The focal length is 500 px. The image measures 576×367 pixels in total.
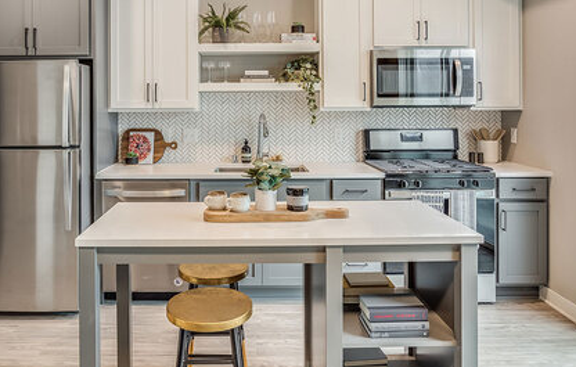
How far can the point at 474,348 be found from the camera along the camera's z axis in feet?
6.71

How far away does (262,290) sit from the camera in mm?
3815

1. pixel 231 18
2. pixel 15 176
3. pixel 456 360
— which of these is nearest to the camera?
pixel 456 360

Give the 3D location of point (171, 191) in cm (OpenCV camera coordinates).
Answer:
(-84, 6, 354)

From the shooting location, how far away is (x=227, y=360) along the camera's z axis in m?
2.20

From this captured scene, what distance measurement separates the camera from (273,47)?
12.5 feet

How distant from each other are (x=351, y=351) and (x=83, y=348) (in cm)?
124

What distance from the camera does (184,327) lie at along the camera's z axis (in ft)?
6.30

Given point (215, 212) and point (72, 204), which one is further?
point (72, 204)

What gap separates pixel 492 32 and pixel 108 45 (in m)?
2.96

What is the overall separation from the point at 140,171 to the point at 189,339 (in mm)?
1911

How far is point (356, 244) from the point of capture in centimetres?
196

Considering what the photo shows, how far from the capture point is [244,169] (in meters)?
3.76

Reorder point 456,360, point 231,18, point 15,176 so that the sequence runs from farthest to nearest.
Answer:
1. point 231,18
2. point 15,176
3. point 456,360

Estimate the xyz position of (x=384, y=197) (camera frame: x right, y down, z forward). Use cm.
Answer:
(68, 9, 372)

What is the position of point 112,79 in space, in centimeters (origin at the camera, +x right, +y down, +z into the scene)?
(-134, -79, 369)

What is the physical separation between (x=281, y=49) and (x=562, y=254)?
8.00 feet

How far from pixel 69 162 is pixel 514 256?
3.19 m

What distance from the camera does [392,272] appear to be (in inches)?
147

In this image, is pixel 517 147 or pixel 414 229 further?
pixel 517 147

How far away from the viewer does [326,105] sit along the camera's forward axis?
3.94 meters

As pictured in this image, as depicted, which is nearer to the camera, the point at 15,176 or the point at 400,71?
the point at 15,176

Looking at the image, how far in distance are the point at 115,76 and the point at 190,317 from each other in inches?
94.2
